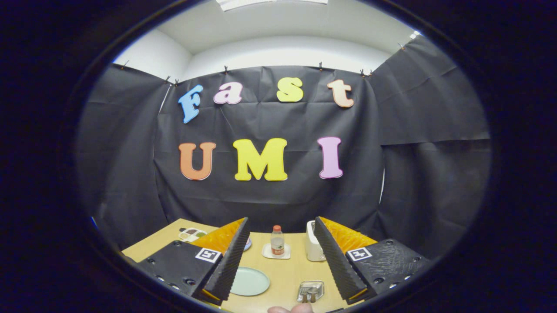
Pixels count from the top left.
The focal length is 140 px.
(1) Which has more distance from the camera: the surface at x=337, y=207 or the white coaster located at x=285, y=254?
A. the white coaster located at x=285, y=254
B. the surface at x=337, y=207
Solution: B
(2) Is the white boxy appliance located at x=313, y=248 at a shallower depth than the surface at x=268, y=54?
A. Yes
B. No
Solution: A
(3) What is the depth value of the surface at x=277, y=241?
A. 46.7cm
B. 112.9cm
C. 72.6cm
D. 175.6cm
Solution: A
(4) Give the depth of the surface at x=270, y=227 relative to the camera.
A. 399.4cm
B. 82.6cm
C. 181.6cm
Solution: B
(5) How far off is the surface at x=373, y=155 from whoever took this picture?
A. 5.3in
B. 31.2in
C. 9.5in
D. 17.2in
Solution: B
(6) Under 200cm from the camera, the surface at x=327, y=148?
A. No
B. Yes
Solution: B
